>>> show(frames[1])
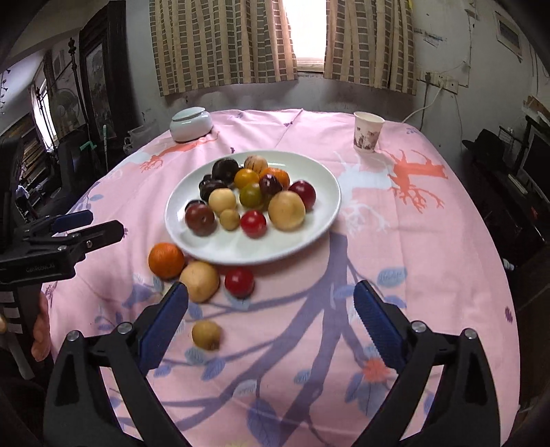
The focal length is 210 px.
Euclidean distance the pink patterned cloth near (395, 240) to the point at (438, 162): 12.0 inches
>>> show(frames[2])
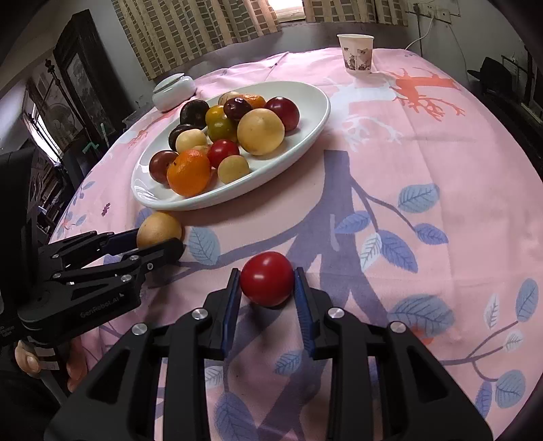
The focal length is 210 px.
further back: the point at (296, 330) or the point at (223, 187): the point at (223, 187)
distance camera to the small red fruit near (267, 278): 4.3 inches
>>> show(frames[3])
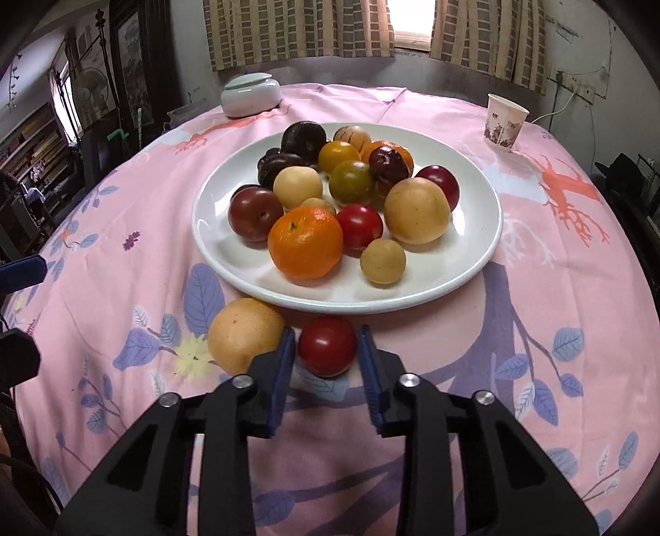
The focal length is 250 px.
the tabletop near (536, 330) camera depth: 4.9 inches
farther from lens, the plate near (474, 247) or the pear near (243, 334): the plate
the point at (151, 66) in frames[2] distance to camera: 36.2 inches
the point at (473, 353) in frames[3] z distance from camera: 4.9 inches
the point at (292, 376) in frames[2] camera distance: 3.6 inches
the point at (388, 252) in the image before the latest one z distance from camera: 4.6 inches
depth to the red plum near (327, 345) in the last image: 4.4 inches
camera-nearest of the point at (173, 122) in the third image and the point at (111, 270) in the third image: the point at (111, 270) in the third image
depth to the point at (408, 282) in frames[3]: 6.0 inches
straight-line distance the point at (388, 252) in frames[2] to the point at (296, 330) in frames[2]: 2.9 inches
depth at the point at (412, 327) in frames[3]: 5.6 inches
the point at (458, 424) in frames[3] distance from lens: 2.5 inches
